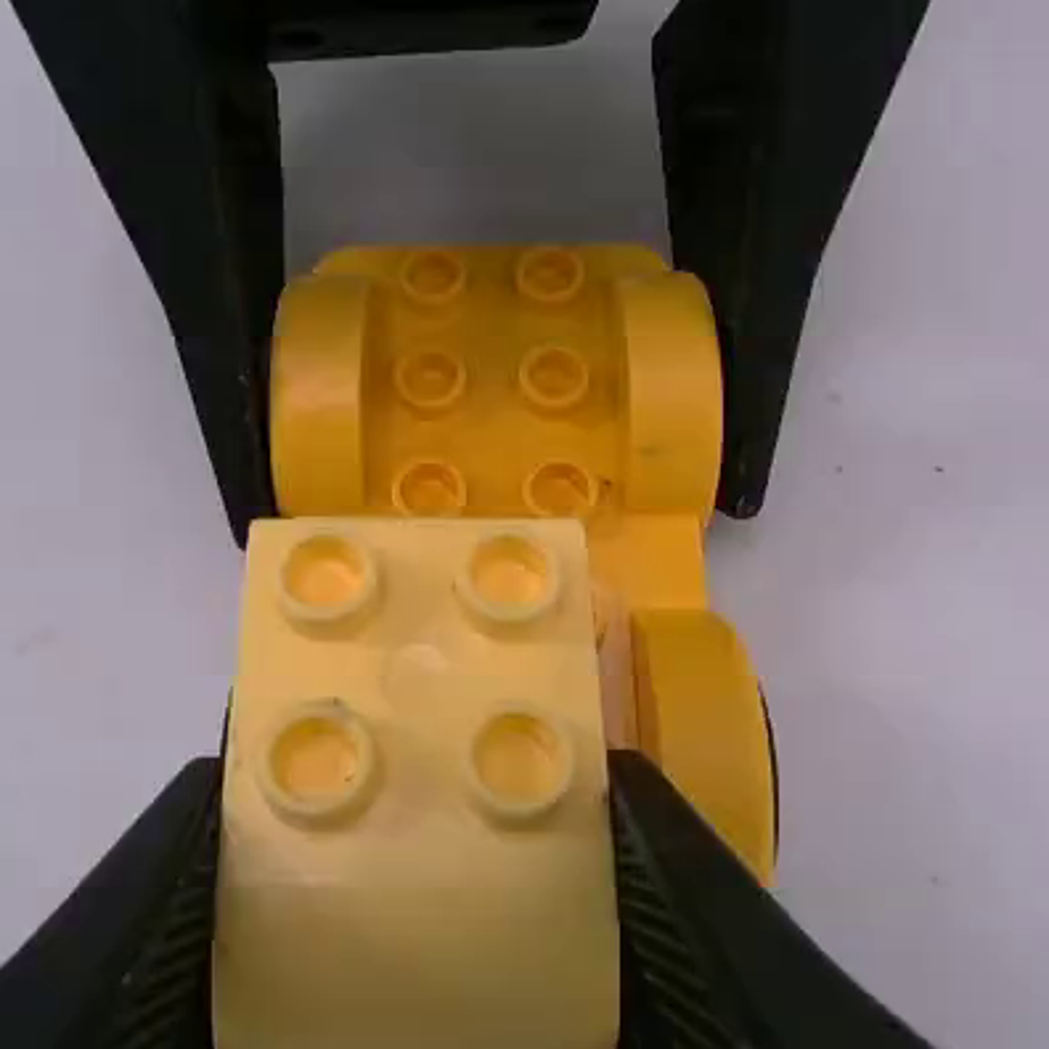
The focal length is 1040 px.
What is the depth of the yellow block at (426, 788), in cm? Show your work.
Actual size ≈ 3.1 cm
Edge pixels: (226, 788), (605, 788)
Apparent size = 605 − 226 = 379 px
Depth = focal length × actual size / apparent size = 1040 × 3.1 / 379 = 8.5 cm
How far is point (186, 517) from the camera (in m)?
0.154
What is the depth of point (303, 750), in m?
0.085
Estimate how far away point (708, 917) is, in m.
0.063
